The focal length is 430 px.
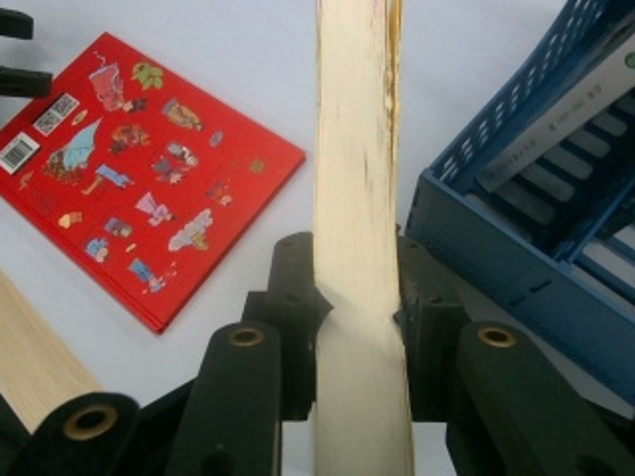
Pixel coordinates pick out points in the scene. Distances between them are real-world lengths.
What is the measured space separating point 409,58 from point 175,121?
208mm

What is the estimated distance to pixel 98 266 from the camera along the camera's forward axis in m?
0.321

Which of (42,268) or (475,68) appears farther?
(475,68)

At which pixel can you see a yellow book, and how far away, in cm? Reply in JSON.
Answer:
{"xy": [358, 119], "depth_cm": 8.6}

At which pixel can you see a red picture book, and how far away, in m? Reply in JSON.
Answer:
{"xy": [131, 187], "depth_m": 0.341}

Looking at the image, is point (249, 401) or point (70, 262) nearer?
point (249, 401)

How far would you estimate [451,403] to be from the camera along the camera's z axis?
0.249 feet

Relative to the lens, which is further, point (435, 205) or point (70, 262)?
point (70, 262)

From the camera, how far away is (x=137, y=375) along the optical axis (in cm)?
29.9

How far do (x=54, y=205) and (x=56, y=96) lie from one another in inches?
4.40

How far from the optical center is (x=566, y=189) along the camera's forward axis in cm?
31.6

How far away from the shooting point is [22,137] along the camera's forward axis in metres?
0.370

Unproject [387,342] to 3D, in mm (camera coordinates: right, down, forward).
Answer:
(13, 19, 79)

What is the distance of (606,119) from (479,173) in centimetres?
11.4

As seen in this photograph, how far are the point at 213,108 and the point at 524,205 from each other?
0.257 m

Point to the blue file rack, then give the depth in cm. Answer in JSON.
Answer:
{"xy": [580, 199], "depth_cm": 31.2}

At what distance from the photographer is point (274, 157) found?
34.0 cm

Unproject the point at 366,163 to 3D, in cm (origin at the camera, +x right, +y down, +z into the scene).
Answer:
(0.9, -1.4, 8.4)

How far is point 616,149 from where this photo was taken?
0.323 meters

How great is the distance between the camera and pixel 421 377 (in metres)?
0.078
